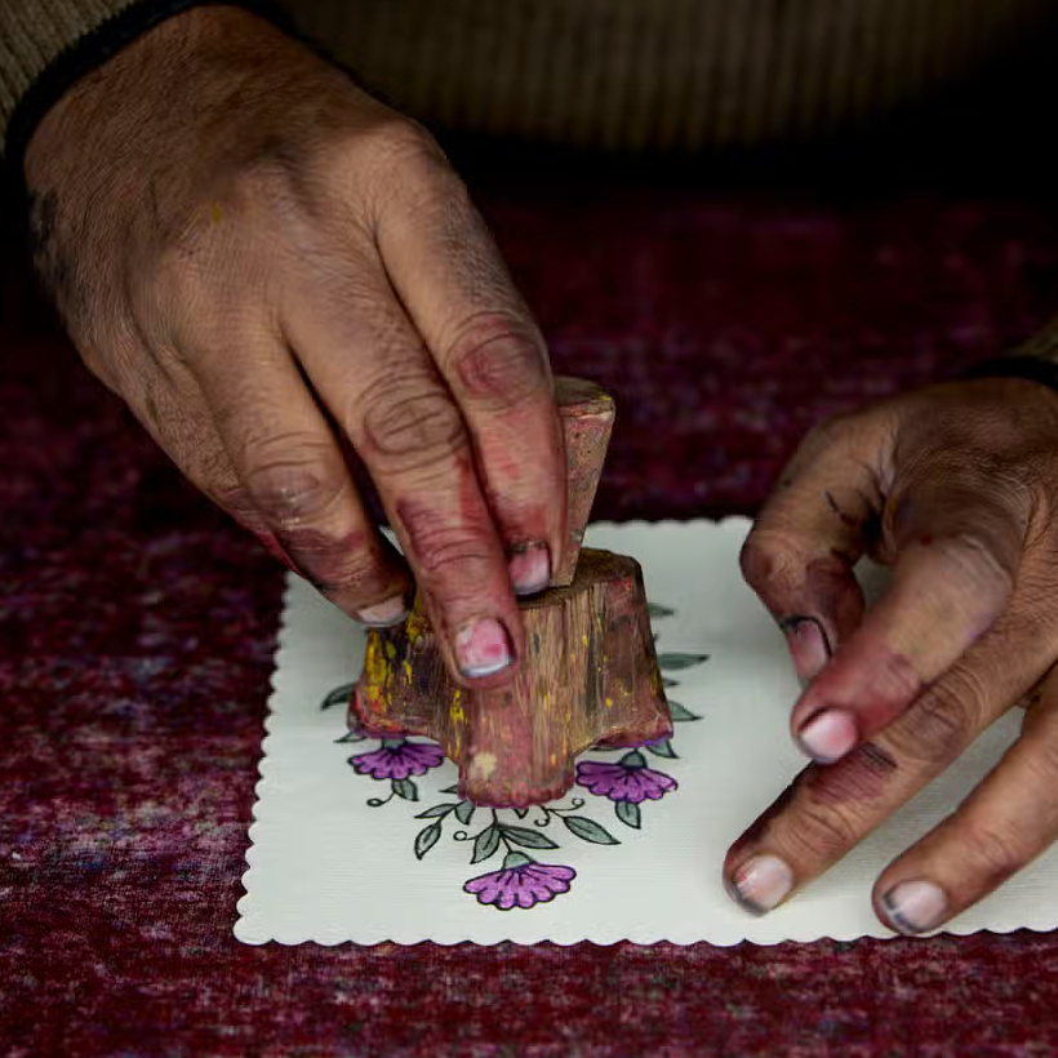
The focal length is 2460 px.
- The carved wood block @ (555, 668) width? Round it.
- 5 cm, roughly.
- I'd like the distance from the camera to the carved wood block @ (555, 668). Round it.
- Its depth is about 43 cm.
